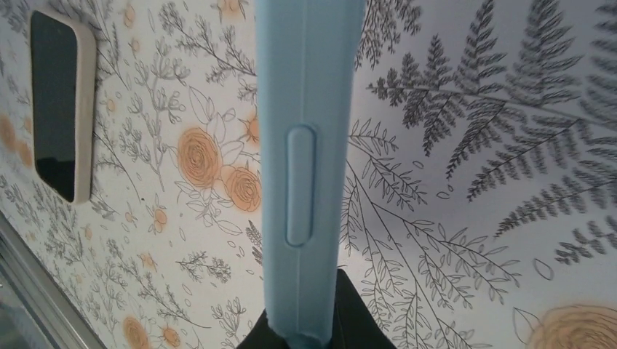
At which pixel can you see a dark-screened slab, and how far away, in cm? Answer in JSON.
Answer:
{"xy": [62, 105], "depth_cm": 24.7}

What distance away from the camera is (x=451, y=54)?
0.400 feet

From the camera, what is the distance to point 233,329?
8.63 inches

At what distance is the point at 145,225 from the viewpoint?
9.62 inches

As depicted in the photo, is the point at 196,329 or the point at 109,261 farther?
the point at 109,261

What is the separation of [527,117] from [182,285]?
9.48 inches

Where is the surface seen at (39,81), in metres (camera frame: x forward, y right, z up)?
(0.256, -0.224, 0.079)

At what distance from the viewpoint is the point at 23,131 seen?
12.44 inches

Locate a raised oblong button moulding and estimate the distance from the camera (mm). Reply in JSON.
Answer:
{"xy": [300, 185], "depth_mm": 51}

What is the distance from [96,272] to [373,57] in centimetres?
32.2

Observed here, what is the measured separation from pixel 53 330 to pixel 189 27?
415 millimetres

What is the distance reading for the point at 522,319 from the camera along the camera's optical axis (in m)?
0.13

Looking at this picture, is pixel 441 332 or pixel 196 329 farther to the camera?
pixel 196 329

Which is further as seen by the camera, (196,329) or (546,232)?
(196,329)

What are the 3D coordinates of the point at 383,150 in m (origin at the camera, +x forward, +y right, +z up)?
(0.142, 0.033, 0.012)

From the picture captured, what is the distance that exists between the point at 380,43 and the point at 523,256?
10.5 centimetres

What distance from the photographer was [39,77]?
0.835 ft

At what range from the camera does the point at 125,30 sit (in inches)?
8.28

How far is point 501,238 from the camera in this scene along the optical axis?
0.13 m
